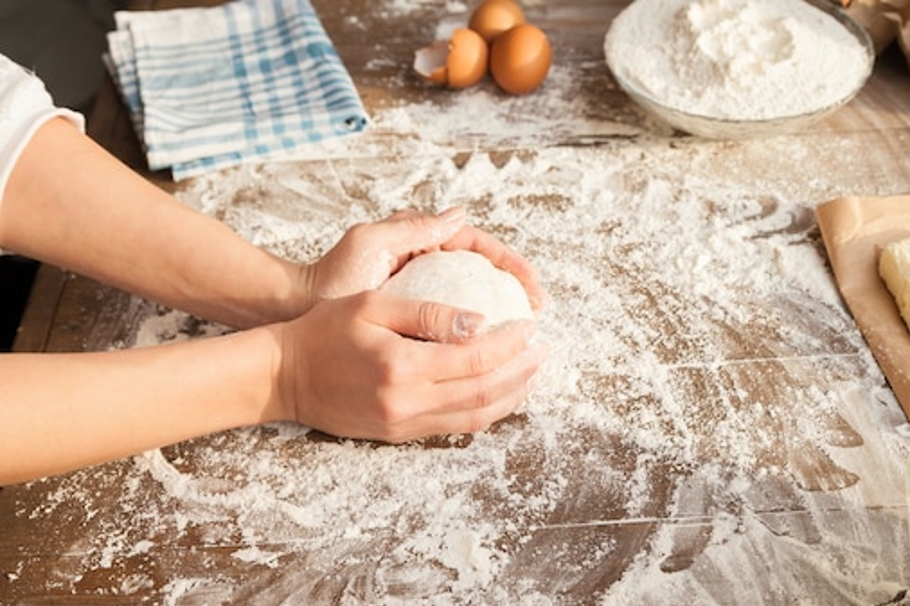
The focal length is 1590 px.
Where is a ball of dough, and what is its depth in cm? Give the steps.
Location: (463, 285)
Edges: (400, 270), (529, 303)
Apparent size = √((529 - 400)² + (303 - 270)²) = 133 px
True size ≈ 7.2 cm
Depth = focal length × true size / apparent size = 1590 × 7.2 / 133 = 86.1 cm
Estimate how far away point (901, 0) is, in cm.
108.4
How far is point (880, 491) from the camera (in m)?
0.815
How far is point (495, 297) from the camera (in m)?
0.861
